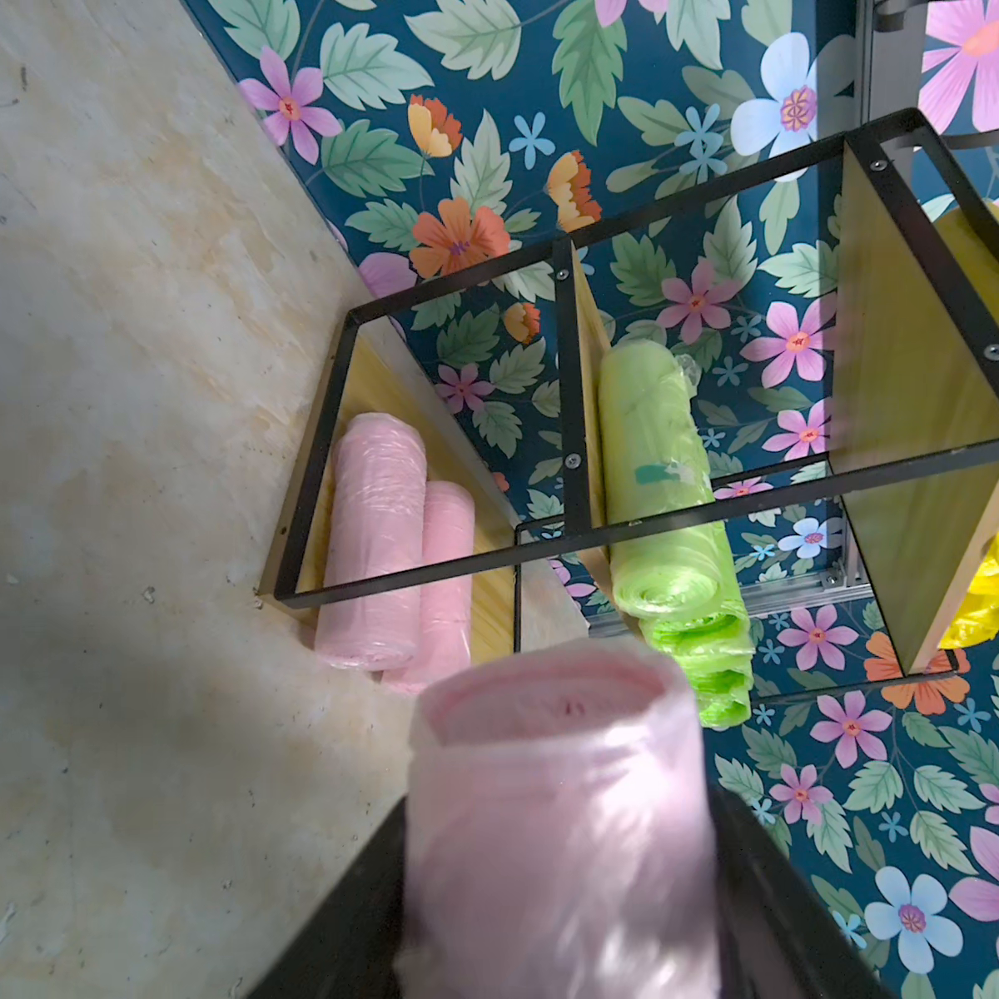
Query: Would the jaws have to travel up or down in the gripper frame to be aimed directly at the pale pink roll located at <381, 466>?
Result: down
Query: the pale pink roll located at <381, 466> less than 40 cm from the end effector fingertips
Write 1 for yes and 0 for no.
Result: 1
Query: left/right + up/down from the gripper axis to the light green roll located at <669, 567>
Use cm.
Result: right 3.9 cm, then down 4.5 cm
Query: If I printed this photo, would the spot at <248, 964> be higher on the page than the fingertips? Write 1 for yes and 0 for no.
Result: 0
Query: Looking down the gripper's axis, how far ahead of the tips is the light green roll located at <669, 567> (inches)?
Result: 5.6 in
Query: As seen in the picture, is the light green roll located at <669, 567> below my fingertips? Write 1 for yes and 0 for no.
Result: 0
